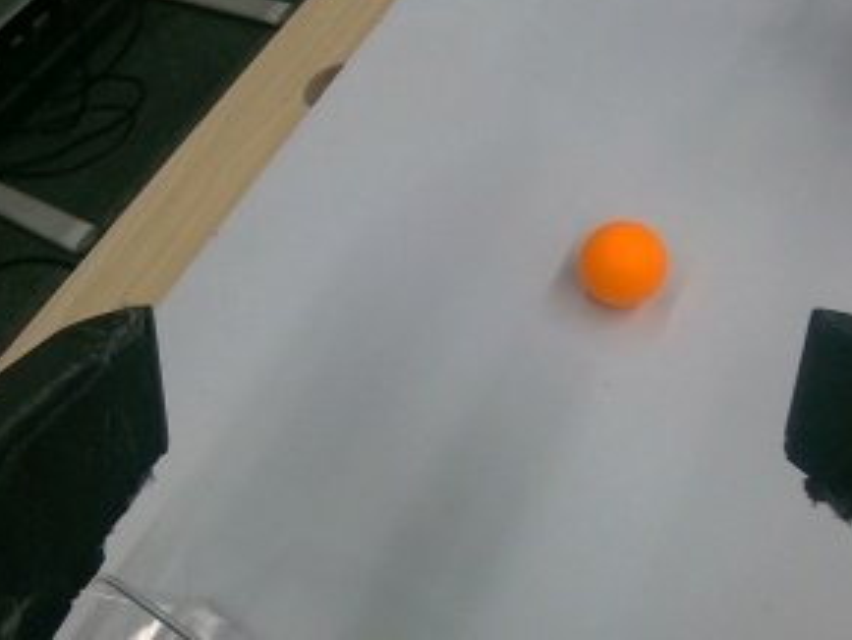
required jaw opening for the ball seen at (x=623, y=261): 1.6 in
